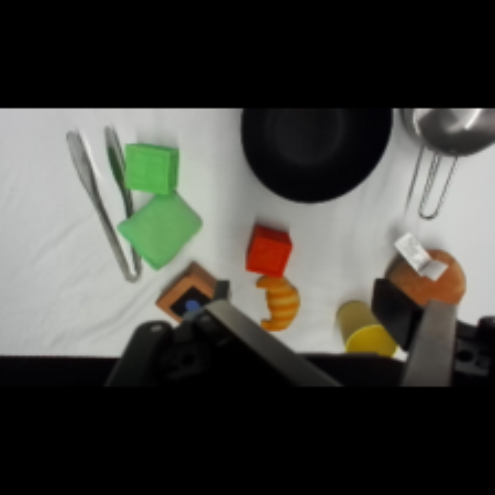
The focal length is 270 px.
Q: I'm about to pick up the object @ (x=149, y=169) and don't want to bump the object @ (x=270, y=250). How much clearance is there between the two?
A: 5.0 inches
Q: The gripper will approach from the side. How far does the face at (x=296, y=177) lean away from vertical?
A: 38°
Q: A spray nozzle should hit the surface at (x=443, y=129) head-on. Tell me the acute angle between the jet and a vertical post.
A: 11°
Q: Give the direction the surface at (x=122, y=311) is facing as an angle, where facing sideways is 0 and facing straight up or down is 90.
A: 90°
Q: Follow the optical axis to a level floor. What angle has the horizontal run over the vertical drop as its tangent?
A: 21°
